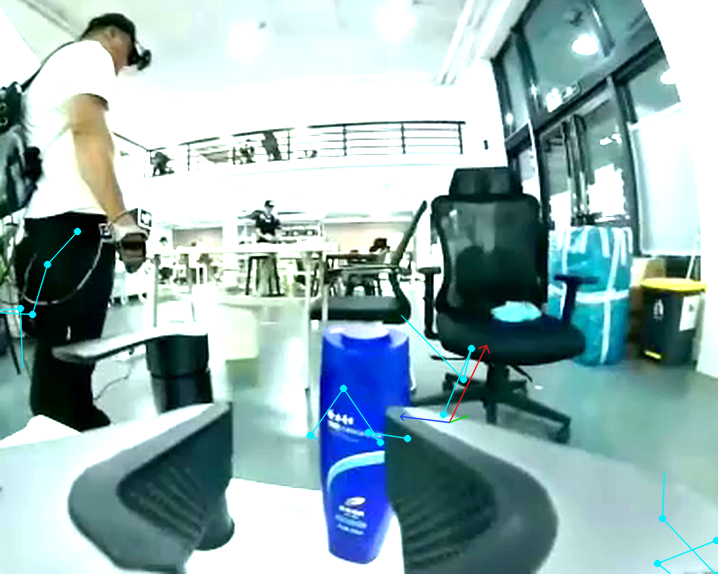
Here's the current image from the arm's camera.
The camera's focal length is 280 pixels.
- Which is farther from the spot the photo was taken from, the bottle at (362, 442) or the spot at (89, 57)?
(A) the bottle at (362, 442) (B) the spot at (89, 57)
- B
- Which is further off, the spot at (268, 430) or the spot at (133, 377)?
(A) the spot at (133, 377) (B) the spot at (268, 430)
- A
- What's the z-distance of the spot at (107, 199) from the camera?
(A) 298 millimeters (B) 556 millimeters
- B
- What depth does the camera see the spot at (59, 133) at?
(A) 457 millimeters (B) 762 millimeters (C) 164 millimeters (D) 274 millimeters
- A
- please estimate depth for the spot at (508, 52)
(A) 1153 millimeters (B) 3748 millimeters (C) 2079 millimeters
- B
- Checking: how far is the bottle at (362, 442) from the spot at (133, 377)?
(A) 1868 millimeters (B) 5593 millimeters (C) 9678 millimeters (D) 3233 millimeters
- A
